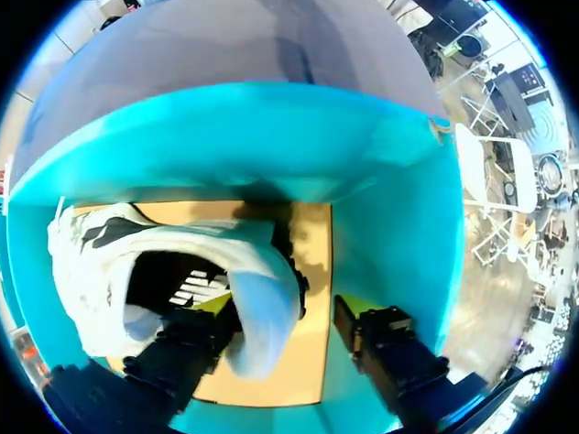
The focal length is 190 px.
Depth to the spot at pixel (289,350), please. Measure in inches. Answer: 6.9
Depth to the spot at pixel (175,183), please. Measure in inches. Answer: 4.2
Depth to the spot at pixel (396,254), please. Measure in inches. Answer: 3.3
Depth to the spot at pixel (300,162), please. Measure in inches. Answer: 3.3
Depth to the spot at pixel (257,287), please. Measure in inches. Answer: 2.8
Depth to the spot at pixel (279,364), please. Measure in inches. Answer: 6.8
